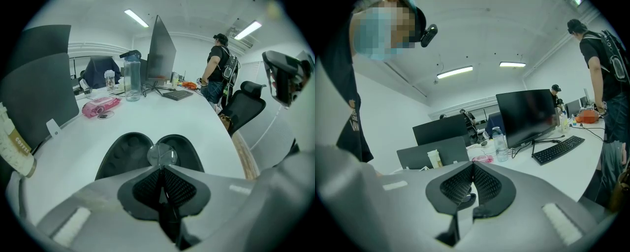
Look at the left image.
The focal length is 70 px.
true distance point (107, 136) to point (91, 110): 6.0 inches.
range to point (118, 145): 4.7 inches.
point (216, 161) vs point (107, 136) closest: Point (216, 161).
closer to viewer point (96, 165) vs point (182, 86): Point (96, 165).
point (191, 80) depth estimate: 94.0 inches.
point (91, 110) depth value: 8.5 inches.
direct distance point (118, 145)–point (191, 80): 126.2 inches.
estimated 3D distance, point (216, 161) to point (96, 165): 10.3 inches.
